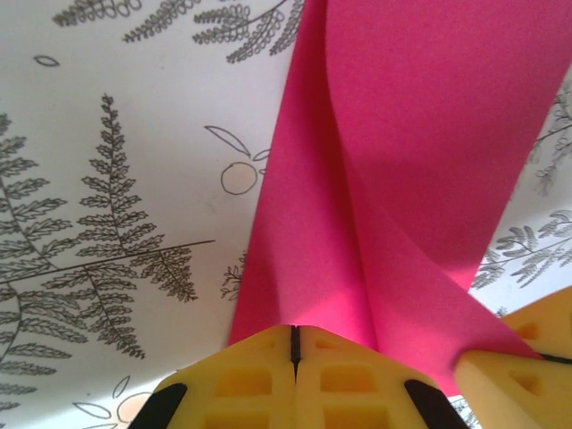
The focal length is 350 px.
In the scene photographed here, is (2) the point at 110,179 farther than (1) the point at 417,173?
No

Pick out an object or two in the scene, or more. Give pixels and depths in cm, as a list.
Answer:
- sheet (402, 134): 9.7 cm

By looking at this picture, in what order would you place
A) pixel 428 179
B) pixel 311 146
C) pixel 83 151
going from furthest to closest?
pixel 428 179, pixel 311 146, pixel 83 151

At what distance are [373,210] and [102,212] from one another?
0.067m

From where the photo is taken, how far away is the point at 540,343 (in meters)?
0.080

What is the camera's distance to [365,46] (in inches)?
3.24

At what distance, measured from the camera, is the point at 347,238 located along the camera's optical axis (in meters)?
0.101

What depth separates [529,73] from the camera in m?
0.108

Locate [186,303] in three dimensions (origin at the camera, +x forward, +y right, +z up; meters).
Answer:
(0.087, -0.026, -0.022)

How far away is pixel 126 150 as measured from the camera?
0.224 ft

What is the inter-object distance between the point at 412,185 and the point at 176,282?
73 mm

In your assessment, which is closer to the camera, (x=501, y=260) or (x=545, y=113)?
(x=545, y=113)

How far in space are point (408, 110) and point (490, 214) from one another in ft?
0.196

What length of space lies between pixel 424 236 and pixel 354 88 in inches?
2.24

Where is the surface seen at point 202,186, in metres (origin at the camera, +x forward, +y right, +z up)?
(0.078, -0.019, 0.006)

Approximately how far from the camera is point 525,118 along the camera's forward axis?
0.115m

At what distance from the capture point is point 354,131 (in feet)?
0.294

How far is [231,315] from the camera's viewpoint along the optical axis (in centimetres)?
9.4
